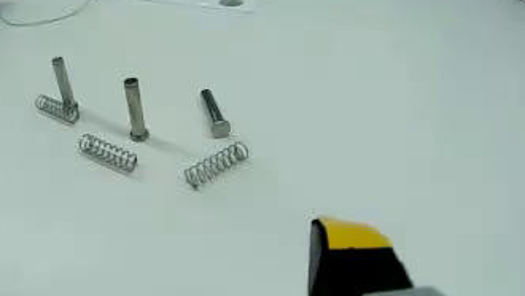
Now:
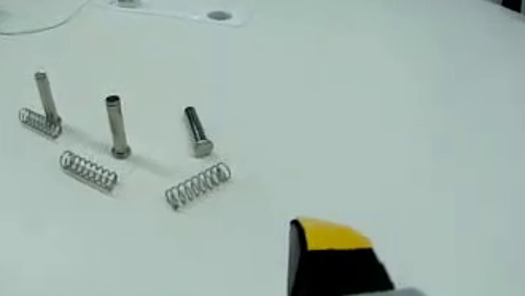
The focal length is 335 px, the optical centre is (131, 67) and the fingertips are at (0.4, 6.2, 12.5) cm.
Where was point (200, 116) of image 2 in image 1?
[217, 98]
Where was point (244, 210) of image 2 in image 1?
[261, 190]
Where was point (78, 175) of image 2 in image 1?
[98, 158]
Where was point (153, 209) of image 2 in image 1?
[172, 189]
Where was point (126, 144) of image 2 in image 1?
[144, 126]
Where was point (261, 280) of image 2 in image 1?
[281, 259]
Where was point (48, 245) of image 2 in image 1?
[68, 229]
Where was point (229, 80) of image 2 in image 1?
[243, 63]
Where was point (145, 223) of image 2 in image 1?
[164, 204]
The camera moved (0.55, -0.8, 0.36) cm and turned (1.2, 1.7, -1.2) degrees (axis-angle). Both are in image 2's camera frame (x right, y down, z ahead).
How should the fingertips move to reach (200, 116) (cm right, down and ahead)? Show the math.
Same point in image 1: (217, 98)
Lens distortion: small
Corrected for the turn = (217, 98) rotated by (-1.2, -1.7, 1.2) degrees = (206, 107)
Parallax in y = 107 - 116 = -9 px, too small to triangulate
Depth: about 31.8 cm
Right of the camera: about 6.7 cm
Down from the camera: about 4.7 cm
Offset = (right, down, depth) - fingertips = (6.7, 4.7, 31.8) - (0.4, 6.2, 12.5) = (6.3, -1.5, 19.3) cm
Would the fingertips close on that exact spot? no
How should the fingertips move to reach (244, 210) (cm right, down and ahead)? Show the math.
Same point in image 1: (261, 190)
Lens distortion: too large to triangulate
Depth: about 21.6 cm
Right of the camera: about 8.1 cm
Down from the camera: about 10.3 cm
Offset = (right, down, depth) - fingertips = (8.1, 10.3, 21.6) - (0.4, 6.2, 12.5) = (7.7, 4.1, 9.1) cm
Would the fingertips close on that exact spot? no
